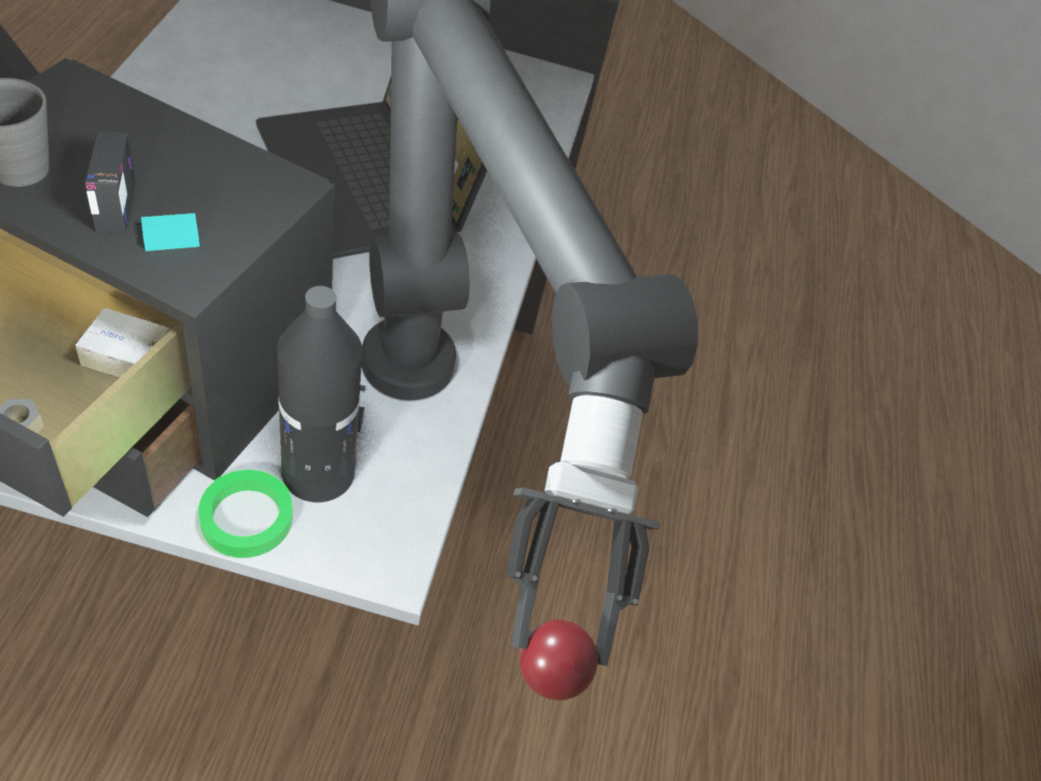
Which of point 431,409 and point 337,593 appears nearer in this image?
point 337,593

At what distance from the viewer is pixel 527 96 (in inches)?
37.45

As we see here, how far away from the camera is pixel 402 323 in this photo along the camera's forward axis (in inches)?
48.53

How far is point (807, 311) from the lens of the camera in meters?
2.633

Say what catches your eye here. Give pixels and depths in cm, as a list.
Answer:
- ball [559, 659]: 81.3 cm

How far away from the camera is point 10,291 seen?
111.7cm

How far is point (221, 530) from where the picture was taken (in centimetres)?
112.2

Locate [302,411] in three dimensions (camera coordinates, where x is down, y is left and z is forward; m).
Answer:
(0.023, 0.232, 1.056)

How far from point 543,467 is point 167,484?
113.9 centimetres

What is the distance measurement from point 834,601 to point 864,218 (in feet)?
4.329

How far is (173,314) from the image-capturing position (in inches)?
38.52

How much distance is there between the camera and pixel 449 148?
43.08 inches

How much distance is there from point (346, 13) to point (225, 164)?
0.865 metres

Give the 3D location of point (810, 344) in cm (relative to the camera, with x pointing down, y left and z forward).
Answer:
(-11.7, -74.7, 255.7)

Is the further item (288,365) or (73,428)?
(288,365)

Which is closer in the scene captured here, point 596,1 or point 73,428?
point 73,428

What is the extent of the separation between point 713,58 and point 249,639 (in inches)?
97.15

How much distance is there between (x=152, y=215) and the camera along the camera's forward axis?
3.417 ft
